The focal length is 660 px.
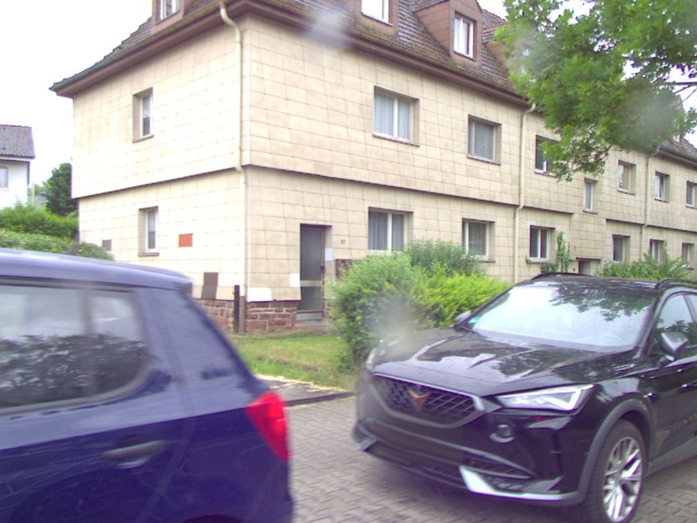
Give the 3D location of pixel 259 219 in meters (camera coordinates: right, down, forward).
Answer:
(-1.75, -0.79, 12.88)

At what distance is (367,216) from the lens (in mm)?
15103

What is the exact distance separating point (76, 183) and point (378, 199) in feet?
28.4

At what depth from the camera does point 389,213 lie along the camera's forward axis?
52.8 feet

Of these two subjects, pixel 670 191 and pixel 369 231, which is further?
pixel 670 191

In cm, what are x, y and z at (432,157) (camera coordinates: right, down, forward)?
(206, -248, 1660)

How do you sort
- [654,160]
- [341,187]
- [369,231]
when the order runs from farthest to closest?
[654,160], [369,231], [341,187]

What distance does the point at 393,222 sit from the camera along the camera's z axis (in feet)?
52.8

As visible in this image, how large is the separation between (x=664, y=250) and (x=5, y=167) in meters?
35.1

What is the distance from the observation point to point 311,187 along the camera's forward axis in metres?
13.9

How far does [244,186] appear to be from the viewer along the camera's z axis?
12731 millimetres

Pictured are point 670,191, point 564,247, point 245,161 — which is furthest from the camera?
point 670,191

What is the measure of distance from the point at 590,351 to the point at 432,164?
1277 cm

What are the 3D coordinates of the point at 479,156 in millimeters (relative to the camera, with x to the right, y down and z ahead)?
(3476, -2693, 18077)

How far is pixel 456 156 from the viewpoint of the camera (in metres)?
17.3

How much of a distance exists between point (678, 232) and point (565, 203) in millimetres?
10395

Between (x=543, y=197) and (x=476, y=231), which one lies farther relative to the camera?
(x=543, y=197)

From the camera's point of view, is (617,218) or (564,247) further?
(617,218)

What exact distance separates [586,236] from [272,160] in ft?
44.6

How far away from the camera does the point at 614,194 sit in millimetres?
24168

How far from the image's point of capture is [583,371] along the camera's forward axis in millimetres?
3986

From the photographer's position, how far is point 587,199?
889 inches

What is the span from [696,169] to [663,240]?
4.03m
